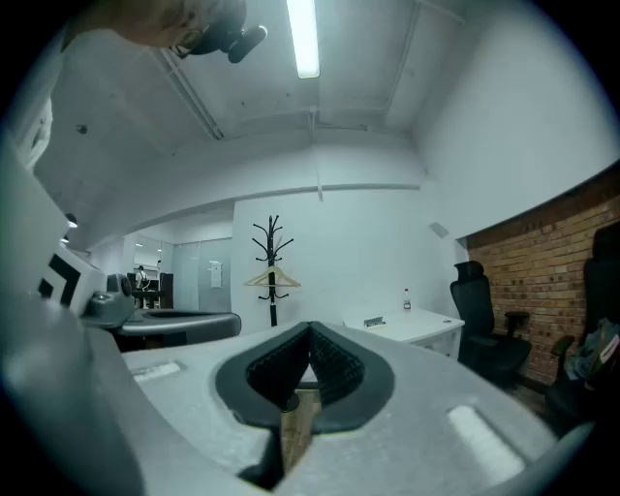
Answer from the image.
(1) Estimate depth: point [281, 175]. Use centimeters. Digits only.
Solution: 169
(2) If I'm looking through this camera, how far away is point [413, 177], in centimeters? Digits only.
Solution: 155
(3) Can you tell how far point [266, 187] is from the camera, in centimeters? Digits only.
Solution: 166
